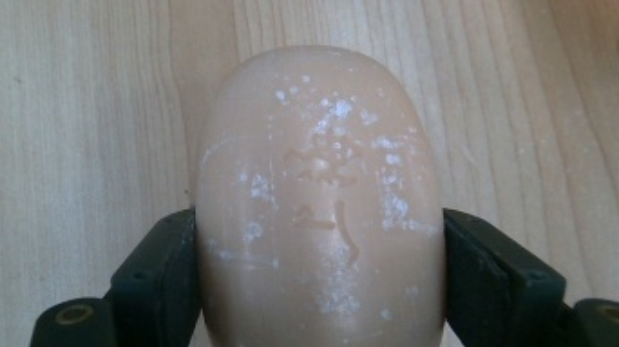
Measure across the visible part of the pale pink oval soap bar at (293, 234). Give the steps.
Physical size ≈ 5.0 cm
Opposite edges: (197, 239), (441, 228)
Size in the image = √((441 − 197)² + (239 − 228)²) = 244 px
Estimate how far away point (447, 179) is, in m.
0.127
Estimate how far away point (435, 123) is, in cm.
13.0
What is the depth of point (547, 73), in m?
0.132
